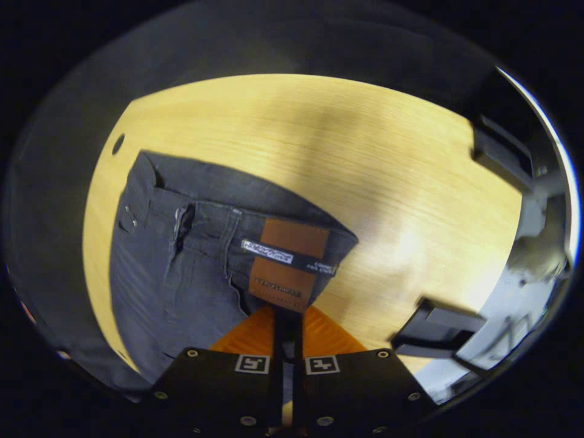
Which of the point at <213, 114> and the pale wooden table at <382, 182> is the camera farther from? The point at <213, 114>.
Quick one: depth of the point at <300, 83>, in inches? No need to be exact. Roughly 6 in.
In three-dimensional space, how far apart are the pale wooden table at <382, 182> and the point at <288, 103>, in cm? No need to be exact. Roughly 13 cm.
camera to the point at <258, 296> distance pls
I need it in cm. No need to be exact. Roughly 14 cm.
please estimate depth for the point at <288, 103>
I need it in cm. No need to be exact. Roughly 16 cm.
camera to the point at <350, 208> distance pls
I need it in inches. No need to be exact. Roughly 6 in.
